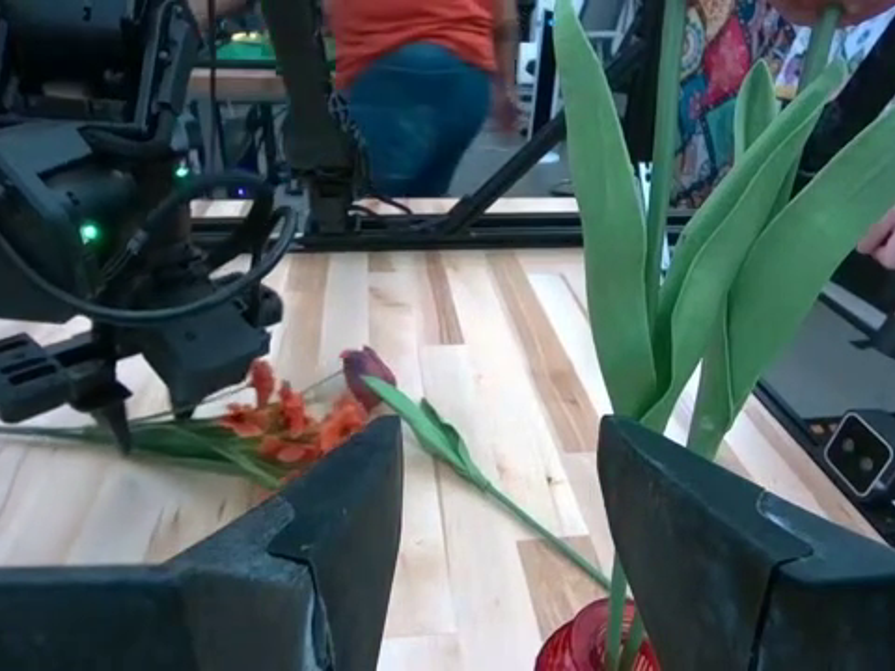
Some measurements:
Query: Measure the sideways offset of the tulip bud at (370,366) from the jaws. (Unit: centimetres)
Result: left: 6.9 cm
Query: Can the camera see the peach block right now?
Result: no
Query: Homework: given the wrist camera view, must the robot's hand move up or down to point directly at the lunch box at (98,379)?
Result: No lunch box in view, so I can't say.
